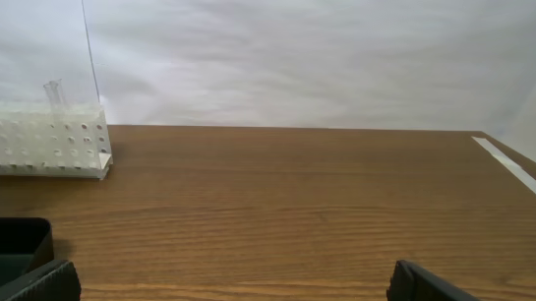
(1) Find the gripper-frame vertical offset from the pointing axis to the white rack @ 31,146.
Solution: Move the gripper 9.1 cm down.
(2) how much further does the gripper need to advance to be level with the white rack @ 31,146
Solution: About 32.5 cm.
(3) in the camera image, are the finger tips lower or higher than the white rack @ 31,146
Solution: The finger tips are lower in the camera image.
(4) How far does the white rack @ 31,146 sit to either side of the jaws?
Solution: 27.8 cm to the left, more or less.
